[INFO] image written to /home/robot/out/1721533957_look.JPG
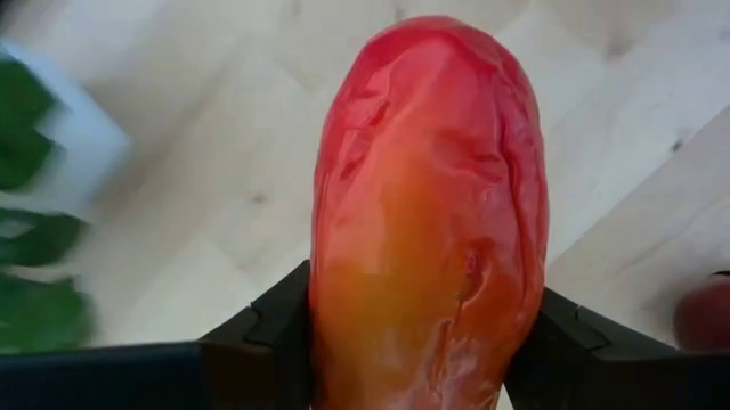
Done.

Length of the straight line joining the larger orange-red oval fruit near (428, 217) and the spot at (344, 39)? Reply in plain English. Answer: 146 mm
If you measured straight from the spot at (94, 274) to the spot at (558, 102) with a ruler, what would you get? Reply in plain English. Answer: Estimated: 262 mm.
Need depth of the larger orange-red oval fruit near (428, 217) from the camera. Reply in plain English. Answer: Around 63 mm.
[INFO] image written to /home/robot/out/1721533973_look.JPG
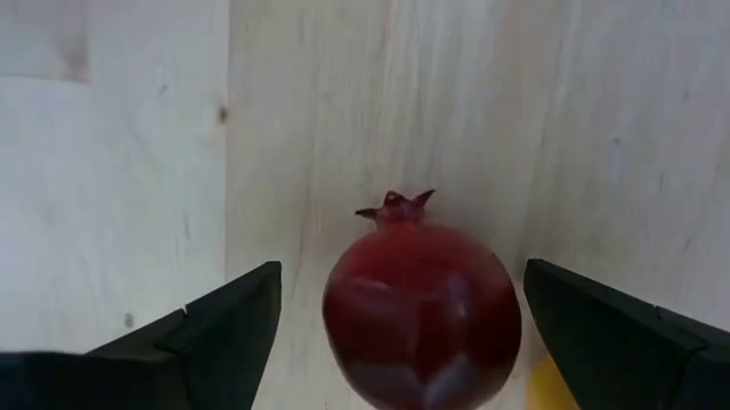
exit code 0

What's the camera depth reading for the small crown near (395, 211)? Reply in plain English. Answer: Maybe 102 mm.
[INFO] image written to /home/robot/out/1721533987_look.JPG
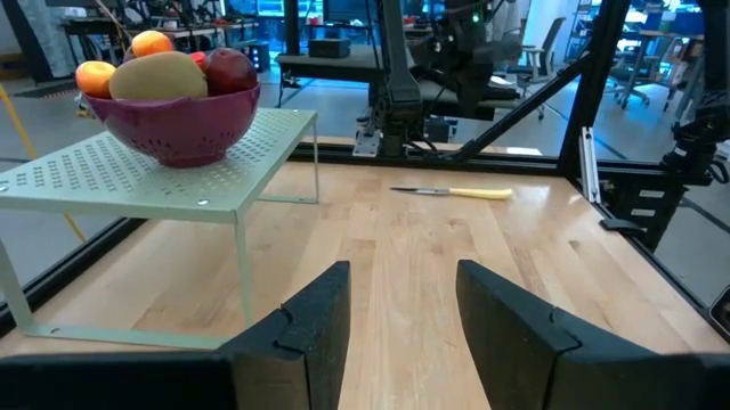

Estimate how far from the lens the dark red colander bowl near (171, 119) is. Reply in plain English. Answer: Somewhere near 287 mm.
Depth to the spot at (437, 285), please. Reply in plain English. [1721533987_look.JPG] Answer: Approximately 448 mm.
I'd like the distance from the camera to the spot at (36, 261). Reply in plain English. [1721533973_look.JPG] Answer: 132 mm or so.
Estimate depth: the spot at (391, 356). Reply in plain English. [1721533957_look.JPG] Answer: 68 mm from the camera.
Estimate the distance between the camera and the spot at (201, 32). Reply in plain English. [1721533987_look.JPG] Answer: 4071 mm.
